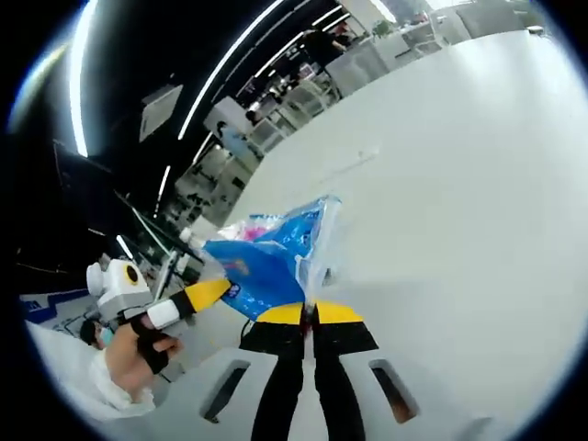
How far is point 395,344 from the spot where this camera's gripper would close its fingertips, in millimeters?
107

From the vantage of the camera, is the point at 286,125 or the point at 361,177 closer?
the point at 361,177

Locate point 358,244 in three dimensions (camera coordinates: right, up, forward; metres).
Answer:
(0.075, -0.043, 0.263)

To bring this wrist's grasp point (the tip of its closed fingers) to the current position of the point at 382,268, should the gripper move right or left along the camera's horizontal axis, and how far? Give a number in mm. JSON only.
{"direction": "right", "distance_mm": 81}

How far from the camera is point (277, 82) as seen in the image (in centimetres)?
291.9

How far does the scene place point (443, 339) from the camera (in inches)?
4.48

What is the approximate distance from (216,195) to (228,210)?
0.507 meters

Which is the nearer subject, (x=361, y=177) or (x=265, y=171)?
(x=361, y=177)

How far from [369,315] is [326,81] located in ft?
10.361

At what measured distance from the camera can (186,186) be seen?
454.7 centimetres

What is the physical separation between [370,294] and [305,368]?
127mm

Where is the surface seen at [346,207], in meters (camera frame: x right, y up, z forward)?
(0.072, 0.012, 0.332)

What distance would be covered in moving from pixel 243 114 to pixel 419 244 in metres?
5.280

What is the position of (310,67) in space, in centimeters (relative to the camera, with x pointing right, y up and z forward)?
(8.2, 248.9, 261.0)

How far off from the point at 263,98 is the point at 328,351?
3.786 metres

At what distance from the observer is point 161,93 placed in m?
2.029

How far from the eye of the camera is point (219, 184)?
14.788 ft

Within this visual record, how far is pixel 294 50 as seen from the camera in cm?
241.5

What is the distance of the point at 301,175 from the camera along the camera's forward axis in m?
0.557

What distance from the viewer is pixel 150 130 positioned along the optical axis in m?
2.430

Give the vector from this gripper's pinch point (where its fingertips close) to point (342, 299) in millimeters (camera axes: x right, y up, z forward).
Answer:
(35, -52, 98)

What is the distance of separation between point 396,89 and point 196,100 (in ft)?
15.622

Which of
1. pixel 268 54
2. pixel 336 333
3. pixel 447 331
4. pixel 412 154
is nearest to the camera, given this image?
pixel 336 333

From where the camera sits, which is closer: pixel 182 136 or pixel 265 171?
pixel 265 171

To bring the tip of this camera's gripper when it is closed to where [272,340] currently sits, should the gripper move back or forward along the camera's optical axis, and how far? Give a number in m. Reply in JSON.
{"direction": "back", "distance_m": 0.063}

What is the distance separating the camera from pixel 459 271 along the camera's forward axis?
141mm

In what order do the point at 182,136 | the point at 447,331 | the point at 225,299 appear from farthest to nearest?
the point at 182,136 > the point at 225,299 > the point at 447,331
